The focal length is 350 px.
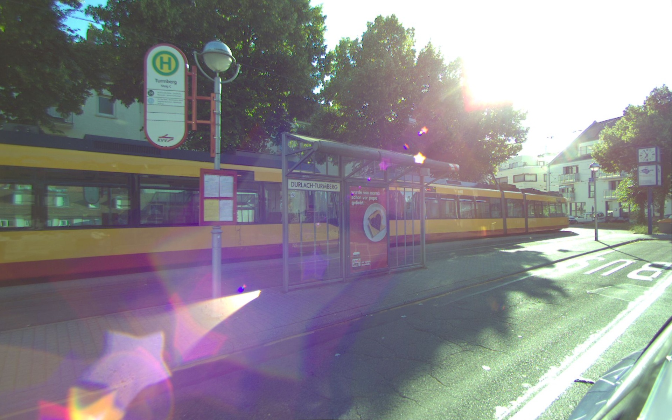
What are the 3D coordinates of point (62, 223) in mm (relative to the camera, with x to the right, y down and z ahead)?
(-5967, 378, 7713)

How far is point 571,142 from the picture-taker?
63.5 metres

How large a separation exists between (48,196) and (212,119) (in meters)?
5.39

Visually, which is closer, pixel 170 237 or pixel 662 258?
pixel 170 237

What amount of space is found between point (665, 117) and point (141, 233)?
123 feet

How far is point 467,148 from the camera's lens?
27601mm

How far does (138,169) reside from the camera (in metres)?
8.74

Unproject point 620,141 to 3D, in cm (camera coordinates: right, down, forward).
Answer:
(2531, -543, 3045)

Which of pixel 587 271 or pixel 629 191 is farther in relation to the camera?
pixel 629 191

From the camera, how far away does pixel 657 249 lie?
516 inches

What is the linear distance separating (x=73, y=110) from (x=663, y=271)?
63.1 ft

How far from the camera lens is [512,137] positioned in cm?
2749

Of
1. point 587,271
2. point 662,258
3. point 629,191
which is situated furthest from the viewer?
point 629,191

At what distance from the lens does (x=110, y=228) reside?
827 cm

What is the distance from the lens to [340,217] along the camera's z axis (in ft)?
23.1

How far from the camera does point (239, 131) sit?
15.5 meters

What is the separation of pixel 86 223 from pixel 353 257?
6151mm

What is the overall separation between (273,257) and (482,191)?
13783 millimetres

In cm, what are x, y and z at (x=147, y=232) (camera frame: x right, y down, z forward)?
(-466, 63, 877)

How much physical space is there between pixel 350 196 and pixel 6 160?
715 cm

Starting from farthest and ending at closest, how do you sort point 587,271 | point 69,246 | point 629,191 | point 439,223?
1. point 629,191
2. point 439,223
3. point 587,271
4. point 69,246

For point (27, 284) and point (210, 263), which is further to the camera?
point (210, 263)

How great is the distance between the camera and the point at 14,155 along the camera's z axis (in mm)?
7265
